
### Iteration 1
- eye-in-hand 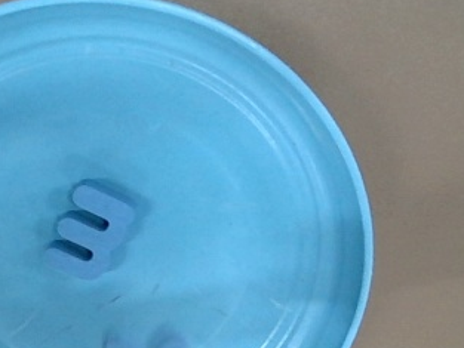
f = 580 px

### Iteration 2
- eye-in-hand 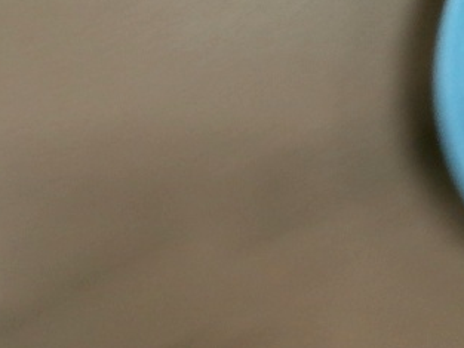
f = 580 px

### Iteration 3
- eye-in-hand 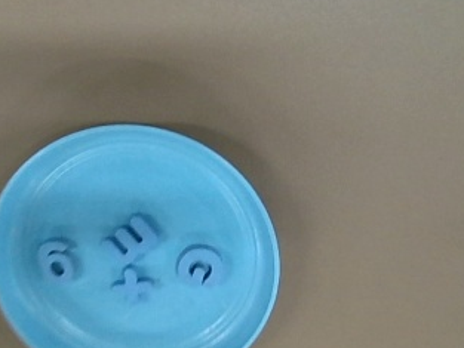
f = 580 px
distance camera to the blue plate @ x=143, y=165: 15 inches
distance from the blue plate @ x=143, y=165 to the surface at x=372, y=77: 6 inches
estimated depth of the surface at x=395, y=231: 16 inches
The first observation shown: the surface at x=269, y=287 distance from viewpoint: 9 inches
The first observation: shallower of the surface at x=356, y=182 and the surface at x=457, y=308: the surface at x=356, y=182
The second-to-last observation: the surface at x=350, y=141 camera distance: 10 inches
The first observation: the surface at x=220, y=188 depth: 9 inches
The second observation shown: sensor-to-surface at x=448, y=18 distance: 9 inches
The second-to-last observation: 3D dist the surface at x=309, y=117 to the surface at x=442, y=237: 3 inches
